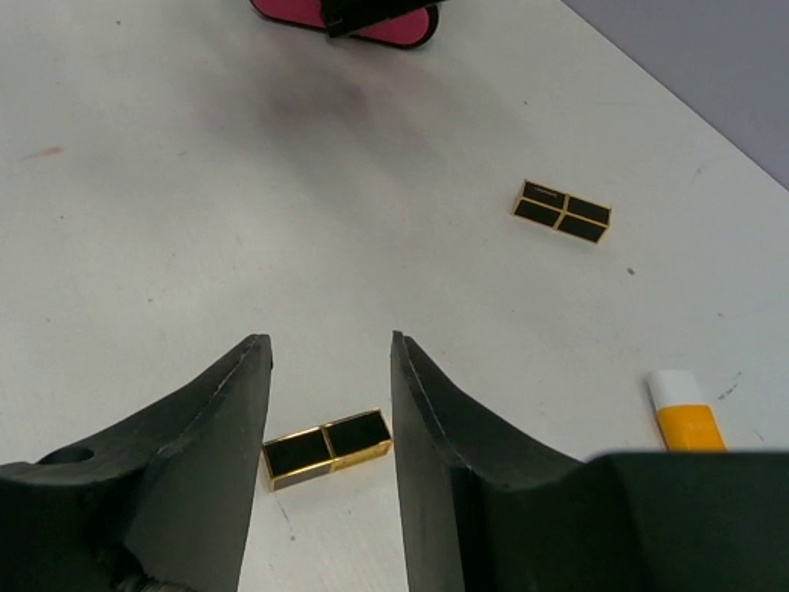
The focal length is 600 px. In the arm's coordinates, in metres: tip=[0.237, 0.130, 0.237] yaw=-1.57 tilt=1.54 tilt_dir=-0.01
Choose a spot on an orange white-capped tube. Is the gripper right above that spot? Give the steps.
Orange white-capped tube: pixel (685, 418)
Where the gripper would land: (286, 557)
Gap right in the picture ≈ 0.248 m
Gap up in the picture ≈ 0.085 m
Picture right, in the arm's axes = (cos(yaw), sin(yaw)) = (cos(-1.57), sin(-1.57)) = (0.001, -1.000)
Picture up, in the arm's axes = (-sin(yaw), cos(yaw)) = (1.000, 0.001)
Move = gap right × picture right + gap up × picture up = 0.248 × (0.001, -1.000) + 0.085 × (1.000, 0.001) = (0.085, -0.248) m
Goal = tip + move = (0.237, 0.130) + (0.085, -0.248) = (0.322, -0.118) m
Distance to move = √(0.085² + (-0.248)²) = 0.262 m
Lined up (within 0.02 m)? 0.262 ≥ 0.02, so no
